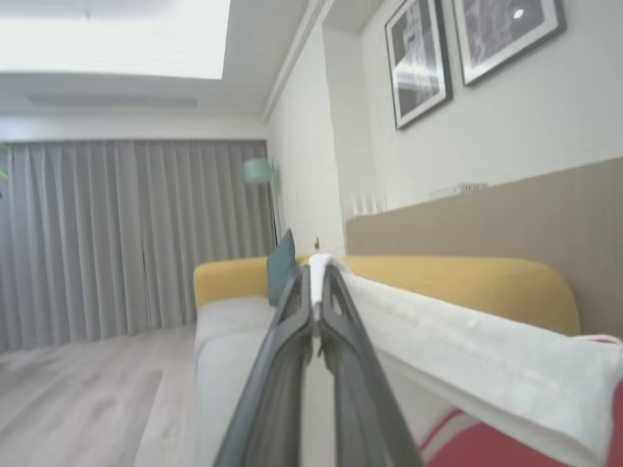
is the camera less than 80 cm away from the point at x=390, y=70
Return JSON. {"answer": false}
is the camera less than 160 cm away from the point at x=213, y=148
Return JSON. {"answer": false}
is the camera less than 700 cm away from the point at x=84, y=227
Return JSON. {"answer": true}
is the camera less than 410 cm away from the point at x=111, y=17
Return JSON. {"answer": true}
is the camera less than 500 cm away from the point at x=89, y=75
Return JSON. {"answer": true}
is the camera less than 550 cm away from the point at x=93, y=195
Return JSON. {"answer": true}
